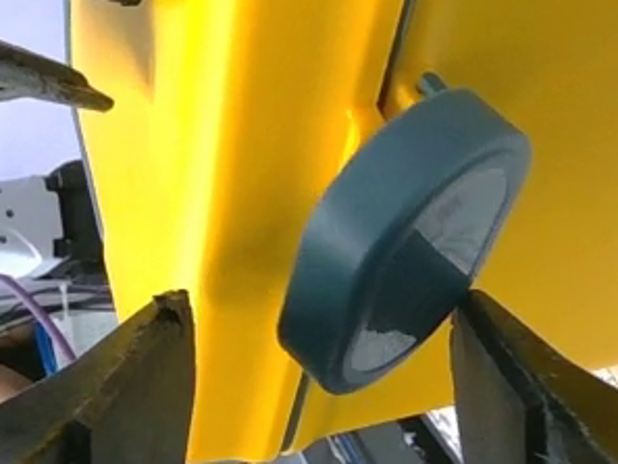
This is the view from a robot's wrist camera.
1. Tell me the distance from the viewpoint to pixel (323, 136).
Roughly 13.4 centimeters.
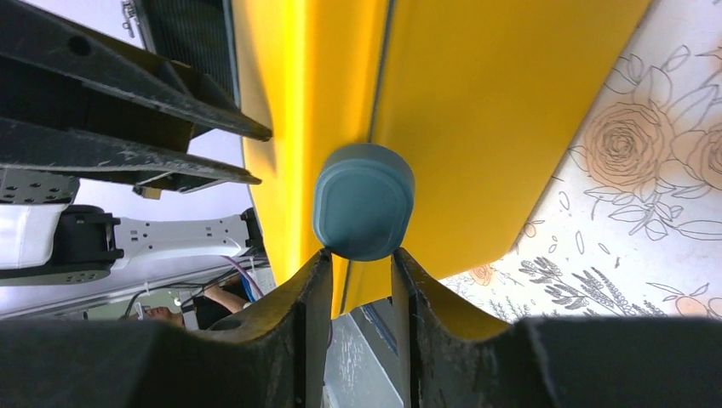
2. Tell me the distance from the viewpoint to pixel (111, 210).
Roughly 55.7 centimeters.
